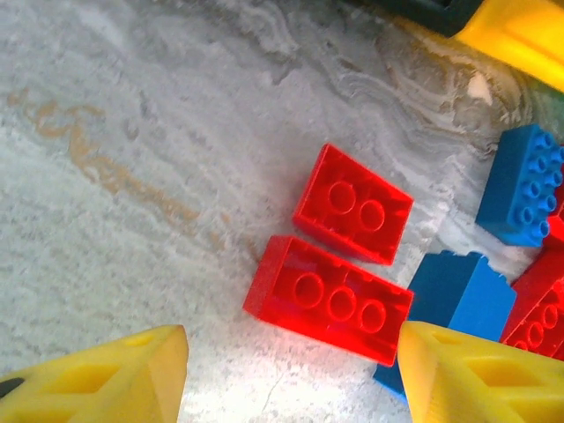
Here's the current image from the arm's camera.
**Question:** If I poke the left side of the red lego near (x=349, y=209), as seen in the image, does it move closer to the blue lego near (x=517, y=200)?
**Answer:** yes

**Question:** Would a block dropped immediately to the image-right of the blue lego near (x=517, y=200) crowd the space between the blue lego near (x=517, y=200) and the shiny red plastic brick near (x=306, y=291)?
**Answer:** no

